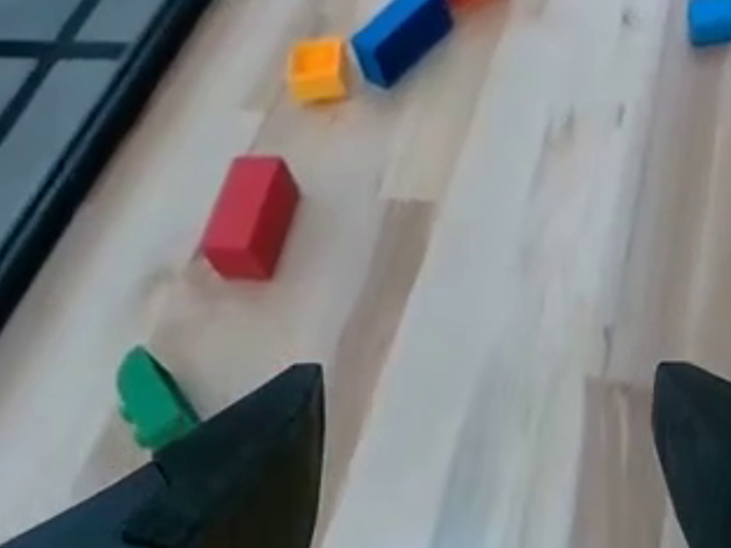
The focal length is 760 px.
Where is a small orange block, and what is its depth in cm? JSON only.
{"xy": [319, 59], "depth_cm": 45.7}
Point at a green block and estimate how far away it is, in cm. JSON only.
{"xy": [158, 411], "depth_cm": 33.3}
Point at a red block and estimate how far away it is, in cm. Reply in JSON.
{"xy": [247, 235], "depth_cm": 38.1}
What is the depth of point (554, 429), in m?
0.321
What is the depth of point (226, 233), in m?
0.385
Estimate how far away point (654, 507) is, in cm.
29.5
